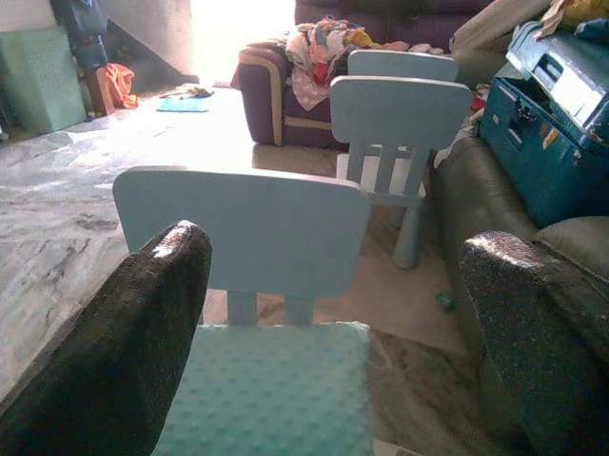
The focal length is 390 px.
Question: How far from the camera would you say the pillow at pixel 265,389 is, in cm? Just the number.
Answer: 46.9

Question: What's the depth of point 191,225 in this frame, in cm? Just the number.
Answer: 9.3

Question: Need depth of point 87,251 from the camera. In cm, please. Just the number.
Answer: 139.0

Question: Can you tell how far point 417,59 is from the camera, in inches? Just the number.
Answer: 50.9

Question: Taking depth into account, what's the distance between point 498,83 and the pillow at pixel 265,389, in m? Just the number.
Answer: 1.076

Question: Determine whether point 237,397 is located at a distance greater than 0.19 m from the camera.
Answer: Yes

